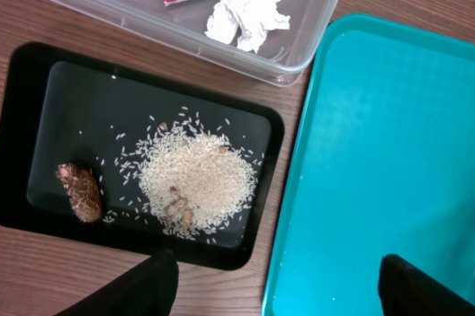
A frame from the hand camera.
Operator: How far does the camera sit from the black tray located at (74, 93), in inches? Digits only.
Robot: 12.4
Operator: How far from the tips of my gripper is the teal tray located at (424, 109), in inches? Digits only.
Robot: 13.5
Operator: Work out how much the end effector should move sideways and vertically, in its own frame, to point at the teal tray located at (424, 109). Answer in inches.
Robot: 7.2 right / 1.1 down
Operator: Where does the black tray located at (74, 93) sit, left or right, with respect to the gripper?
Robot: left
